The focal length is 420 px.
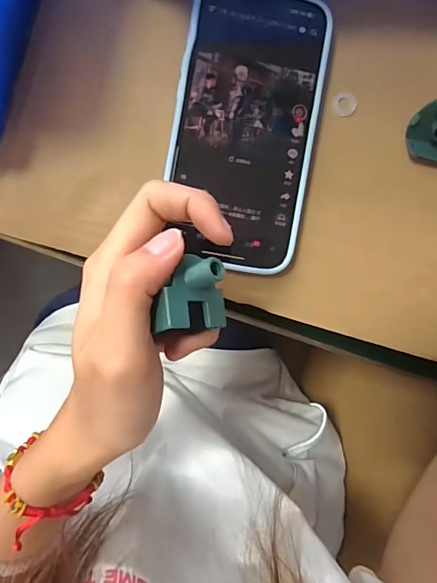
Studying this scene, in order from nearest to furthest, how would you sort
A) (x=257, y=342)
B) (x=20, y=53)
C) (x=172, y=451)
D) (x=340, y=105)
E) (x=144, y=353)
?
(x=144, y=353) → (x=20, y=53) → (x=340, y=105) → (x=172, y=451) → (x=257, y=342)

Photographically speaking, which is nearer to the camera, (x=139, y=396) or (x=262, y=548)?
(x=139, y=396)

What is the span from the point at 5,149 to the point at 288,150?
5.90 inches

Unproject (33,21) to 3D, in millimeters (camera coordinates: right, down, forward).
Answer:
(-98, -143, 208)

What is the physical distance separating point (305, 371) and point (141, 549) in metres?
0.321

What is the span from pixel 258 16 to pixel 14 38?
0.127 meters

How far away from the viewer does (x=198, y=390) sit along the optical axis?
371mm

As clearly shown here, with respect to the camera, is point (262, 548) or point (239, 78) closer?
point (239, 78)

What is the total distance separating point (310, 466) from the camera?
0.393 metres

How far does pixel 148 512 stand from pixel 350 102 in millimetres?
271

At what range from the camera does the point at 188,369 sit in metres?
0.388

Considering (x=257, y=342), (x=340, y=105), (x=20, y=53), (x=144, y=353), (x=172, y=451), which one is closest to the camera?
(x=144, y=353)

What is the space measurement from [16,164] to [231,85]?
0.120 meters

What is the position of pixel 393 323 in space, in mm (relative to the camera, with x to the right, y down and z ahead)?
(99, 18, 245)

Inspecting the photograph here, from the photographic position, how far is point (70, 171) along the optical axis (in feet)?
0.704

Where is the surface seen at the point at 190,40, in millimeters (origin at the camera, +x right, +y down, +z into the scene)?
(-15, -130, 209)

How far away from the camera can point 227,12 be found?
21.0cm

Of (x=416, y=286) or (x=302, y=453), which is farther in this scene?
(x=302, y=453)

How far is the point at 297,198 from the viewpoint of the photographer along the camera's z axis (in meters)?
0.225

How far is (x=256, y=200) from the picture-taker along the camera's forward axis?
0.729 feet

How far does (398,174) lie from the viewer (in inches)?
9.64

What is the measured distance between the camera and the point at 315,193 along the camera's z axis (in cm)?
23.8

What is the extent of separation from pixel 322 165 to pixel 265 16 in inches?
3.35
